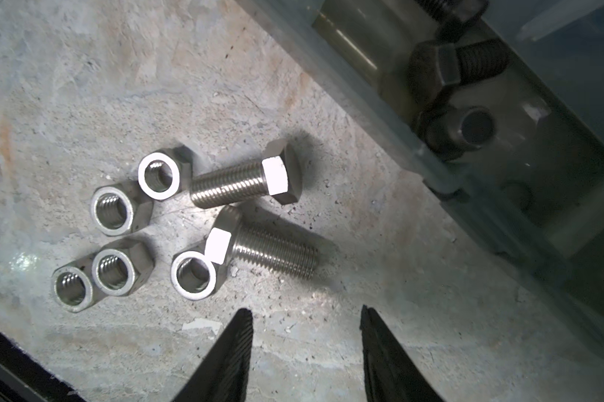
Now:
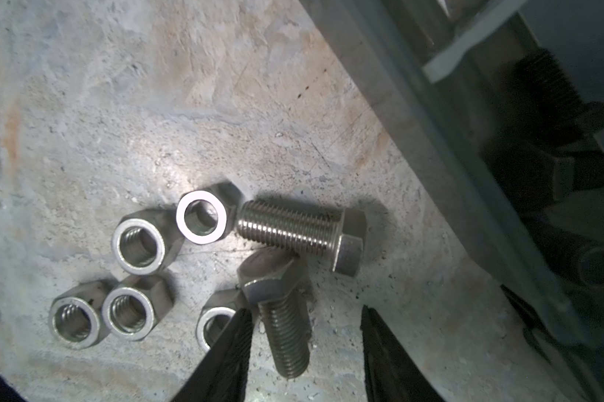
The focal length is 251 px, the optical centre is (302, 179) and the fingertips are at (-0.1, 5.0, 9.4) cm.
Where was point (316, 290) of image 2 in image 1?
[273, 228]
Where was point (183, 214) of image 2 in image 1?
[144, 175]
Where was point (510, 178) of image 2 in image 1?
[416, 82]
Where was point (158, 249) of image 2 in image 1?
[127, 210]
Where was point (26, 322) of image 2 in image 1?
[39, 302]
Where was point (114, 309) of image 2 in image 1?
[101, 270]
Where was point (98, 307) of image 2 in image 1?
[89, 272]
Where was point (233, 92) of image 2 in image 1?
[171, 66]
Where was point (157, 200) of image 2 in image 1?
[126, 174]
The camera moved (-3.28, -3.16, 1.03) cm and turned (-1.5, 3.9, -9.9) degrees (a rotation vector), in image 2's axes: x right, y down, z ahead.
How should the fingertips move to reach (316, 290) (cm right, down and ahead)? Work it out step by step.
Match in image 1: (273, 228)
Lens distortion: small
Corrected for the turn = (273, 228) rotated by (1.5, -3.9, 9.9) degrees = (248, 215)
Disparity in y = 215 - 290 = -75 px
Pixels from centre = 215 - 179 = 36 px
Depth = (focal length * move down - pixels from centre * move ahead) / disparity = (251 * (-3.16) - 36 * 1.03) / (-75) = (-793.16 - 37.08) / (-75) = -830.24 / (-75) = 11.1 cm
Right of the camera: about 0.6 cm
Down from the camera: about 4.6 cm
Offset = (right, down, depth) - fingertips = (0.6, 4.6, 11.1) - (-0.1, 5.0, 9.4) = (0.7, -0.4, 1.7) cm
If I closed now, would that point be between the fingertips? no
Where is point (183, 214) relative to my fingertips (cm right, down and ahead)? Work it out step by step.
Match in image 1: (144, 175)
Lens distortion: small
Corrected for the turn = (144, 175) rotated by (1.5, -3.9, 9.9) degrees = (123, 138)
Disparity in y = 138 - 214 = -76 px
Pixels from centre = 138 - 179 = -41 px
Depth = (focal length * move down - pixels from centre * move ahead) / disparity = (251 * (-3.16) - (-41) * 1.03) / (-76) = (-793.16 - (-42.23)) / (-76) = -750.93 / (-76) = 9.9 cm
Right of the camera = (x - centre x) * depth / focal length = (183 - 302) * 9.9 / 251 = -4.7 cm
Down from the camera = (y - centre y) * depth / focal length = (214 - 179) * 9.9 / 251 = 1.4 cm
Offset = (right, down, depth) - fingertips = (-4.7, 1.4, 9.9) - (-0.1, 5.0, 9.4) = (-4.6, -3.6, 0.5) cm
If I closed now, would that point be between the fingertips? no
